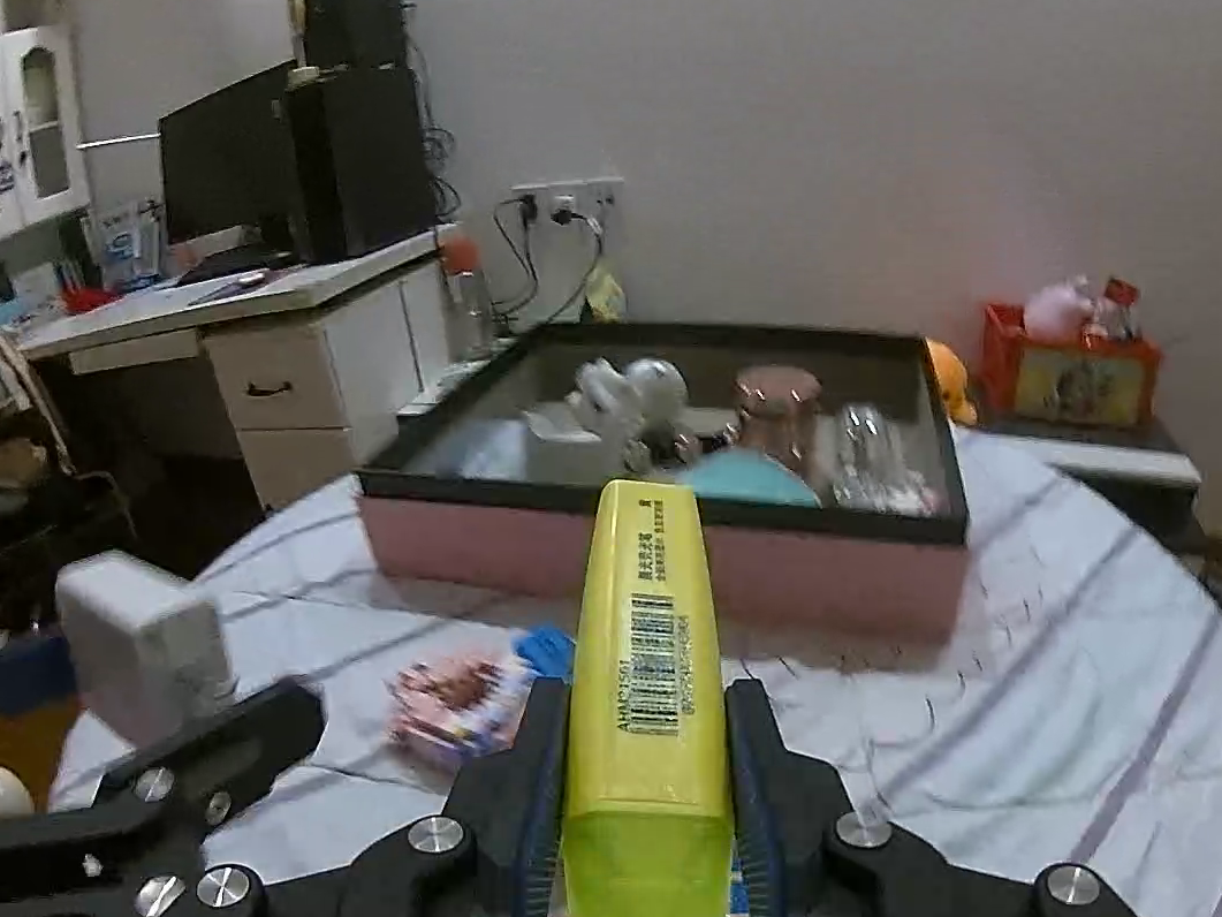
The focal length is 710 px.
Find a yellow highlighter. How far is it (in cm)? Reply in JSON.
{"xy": [652, 714], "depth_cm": 10.4}
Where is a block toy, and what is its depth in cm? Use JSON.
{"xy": [462, 703], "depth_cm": 24.3}
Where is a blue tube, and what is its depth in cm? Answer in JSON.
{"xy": [543, 651], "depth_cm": 27.6}
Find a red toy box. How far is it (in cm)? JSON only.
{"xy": [1072, 374], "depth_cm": 106.6}
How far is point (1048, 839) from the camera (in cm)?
18.5
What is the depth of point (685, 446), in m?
0.409
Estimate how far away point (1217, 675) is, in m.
0.225
